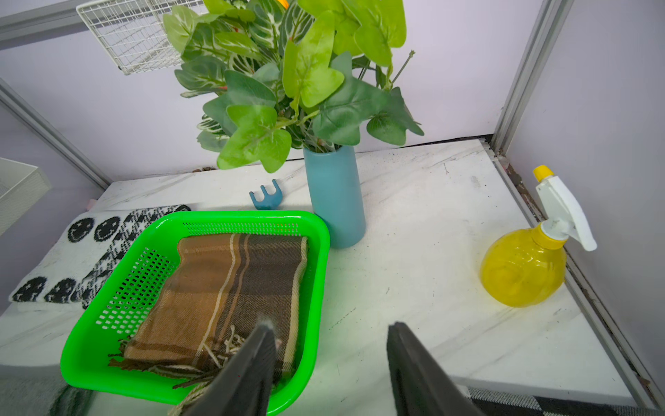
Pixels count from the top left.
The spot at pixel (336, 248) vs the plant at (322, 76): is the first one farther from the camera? Yes
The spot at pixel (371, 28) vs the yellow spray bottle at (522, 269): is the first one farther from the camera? No
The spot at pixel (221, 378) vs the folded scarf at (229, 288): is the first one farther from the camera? No
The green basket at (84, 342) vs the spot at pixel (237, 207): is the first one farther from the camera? No
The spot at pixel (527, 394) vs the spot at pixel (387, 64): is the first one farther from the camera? Yes
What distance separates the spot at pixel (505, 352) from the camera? 0.326 m
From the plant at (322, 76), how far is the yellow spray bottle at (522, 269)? 0.342 m
